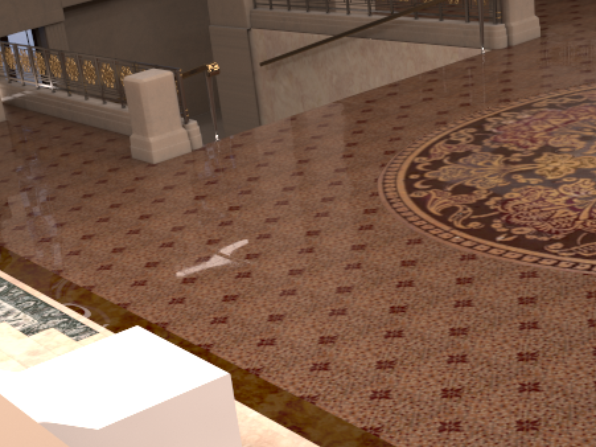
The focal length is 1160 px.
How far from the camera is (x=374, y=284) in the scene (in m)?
7.93

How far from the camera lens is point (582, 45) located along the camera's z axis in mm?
13698

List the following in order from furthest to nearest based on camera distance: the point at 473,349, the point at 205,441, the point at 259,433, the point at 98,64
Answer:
the point at 98,64
the point at 473,349
the point at 259,433
the point at 205,441

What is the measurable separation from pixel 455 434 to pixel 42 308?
10.7ft

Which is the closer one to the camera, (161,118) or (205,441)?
(205,441)

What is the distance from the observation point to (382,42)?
15.7 meters

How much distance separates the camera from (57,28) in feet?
76.6

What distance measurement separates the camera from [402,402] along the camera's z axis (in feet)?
20.7

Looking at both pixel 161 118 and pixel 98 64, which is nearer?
pixel 161 118

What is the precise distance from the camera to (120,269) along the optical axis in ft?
29.1

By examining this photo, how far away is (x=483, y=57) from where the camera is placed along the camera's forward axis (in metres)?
13.9

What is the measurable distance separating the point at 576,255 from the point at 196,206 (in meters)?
3.44

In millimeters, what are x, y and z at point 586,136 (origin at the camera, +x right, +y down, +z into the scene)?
(2432, -704, 10479)

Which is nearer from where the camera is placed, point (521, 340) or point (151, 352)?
point (151, 352)

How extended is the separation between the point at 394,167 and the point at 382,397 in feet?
14.0

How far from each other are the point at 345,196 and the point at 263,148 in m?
1.94

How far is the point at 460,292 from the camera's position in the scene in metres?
7.62

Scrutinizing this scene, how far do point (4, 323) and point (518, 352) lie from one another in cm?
302

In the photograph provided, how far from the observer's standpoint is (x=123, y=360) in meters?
5.31

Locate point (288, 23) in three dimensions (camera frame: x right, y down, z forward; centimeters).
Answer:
(-16, -280, 1723)

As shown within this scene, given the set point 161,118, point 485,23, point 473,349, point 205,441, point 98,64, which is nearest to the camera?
point 205,441

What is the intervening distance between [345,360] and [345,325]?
0.50 meters

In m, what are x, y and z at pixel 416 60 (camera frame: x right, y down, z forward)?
(1.45, -1.99, 15.22)
